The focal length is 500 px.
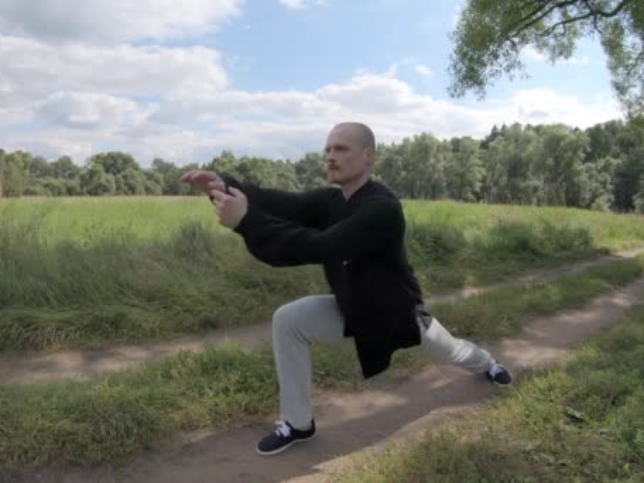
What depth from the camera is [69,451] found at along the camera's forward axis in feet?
9.98

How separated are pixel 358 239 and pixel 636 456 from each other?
2056 mm

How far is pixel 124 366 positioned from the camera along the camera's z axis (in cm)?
478

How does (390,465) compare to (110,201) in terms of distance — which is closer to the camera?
(390,465)

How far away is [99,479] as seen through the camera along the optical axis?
115 inches

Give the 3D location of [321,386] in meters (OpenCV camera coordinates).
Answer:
(-0.01, 1.26, 4.40)

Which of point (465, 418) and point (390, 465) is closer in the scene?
point (390, 465)

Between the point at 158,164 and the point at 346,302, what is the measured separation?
22911 millimetres

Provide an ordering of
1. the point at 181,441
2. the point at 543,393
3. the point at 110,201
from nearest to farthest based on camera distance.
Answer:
the point at 181,441 → the point at 543,393 → the point at 110,201

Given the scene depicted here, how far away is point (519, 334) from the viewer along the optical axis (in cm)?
623

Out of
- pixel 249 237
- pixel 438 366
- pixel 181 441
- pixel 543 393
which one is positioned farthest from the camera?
pixel 438 366

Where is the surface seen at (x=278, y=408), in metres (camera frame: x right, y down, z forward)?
(-0.34, 1.29, 3.86)

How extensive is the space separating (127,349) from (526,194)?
6825 cm

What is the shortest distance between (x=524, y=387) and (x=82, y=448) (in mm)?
3275

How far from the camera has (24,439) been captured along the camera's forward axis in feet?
9.96

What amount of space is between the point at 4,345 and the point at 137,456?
289cm

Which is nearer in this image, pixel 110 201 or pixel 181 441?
pixel 181 441

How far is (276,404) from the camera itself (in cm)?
389

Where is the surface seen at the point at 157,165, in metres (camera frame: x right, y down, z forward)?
(-8.24, -3.78, 24.73)

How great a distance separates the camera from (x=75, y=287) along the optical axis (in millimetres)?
6009

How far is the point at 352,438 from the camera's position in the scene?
11.8ft

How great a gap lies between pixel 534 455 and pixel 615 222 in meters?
22.0

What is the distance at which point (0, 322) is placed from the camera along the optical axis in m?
5.15
